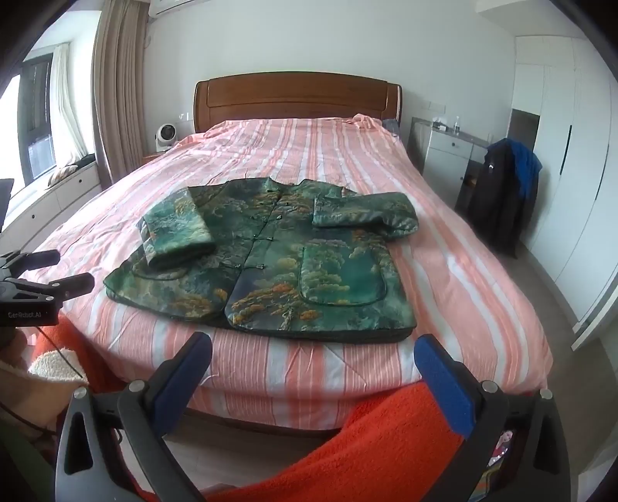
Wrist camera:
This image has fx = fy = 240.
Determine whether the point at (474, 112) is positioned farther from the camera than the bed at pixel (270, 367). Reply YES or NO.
YES

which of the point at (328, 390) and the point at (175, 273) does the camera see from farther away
point at (175, 273)

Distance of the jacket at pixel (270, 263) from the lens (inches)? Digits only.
16

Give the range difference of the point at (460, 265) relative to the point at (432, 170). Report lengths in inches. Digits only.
-48

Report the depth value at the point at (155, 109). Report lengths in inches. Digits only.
68

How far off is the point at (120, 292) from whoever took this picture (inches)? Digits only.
13

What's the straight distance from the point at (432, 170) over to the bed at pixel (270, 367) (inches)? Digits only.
79

